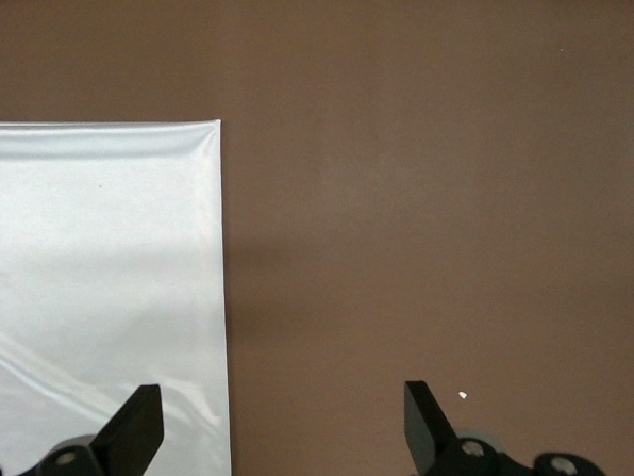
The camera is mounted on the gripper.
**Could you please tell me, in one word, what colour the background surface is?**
Brown

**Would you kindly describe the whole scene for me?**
A piece of smooth, slightly shiny white material with a few creases lies on the left side of a plain surface. Parts of a black gripper show along the bottom edge, and a tiny white speck sits near the one on the right. The rest of the surface is mostly empty.

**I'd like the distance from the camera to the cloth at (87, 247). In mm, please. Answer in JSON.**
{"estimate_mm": 506}

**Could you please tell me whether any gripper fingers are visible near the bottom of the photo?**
Yes, two dark gripper fingers are visible near the bottom edge.

